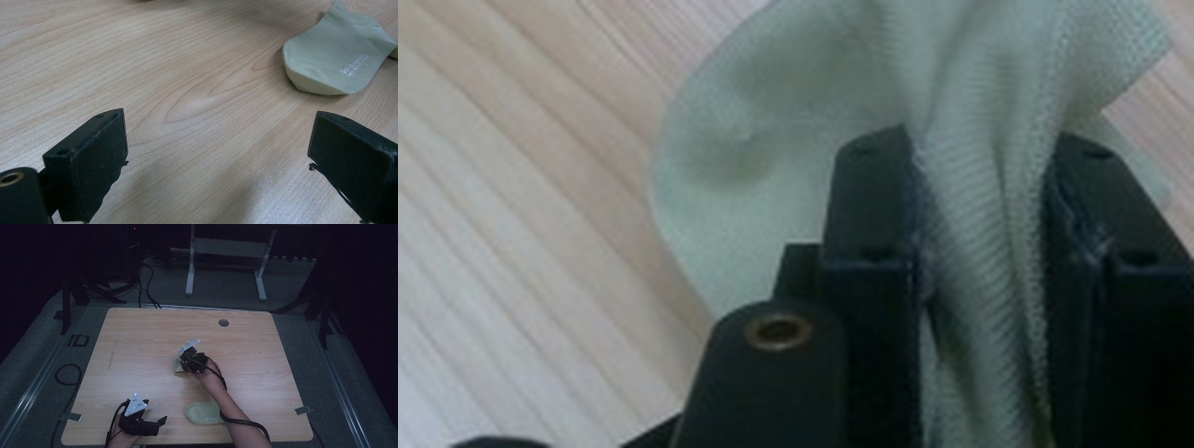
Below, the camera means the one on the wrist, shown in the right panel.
Input: Tell me the distance between the camera and the spot at (999, 280). A rough figure will do.
Output: 86 mm.
Input: Is the spot at (465, 403) less than 100 mm out from the lens? Return a boolean.
Output: False
Input: I'm checking: the spot at (550, 310) further than 59 mm from the camera? Return a boolean.
Output: True
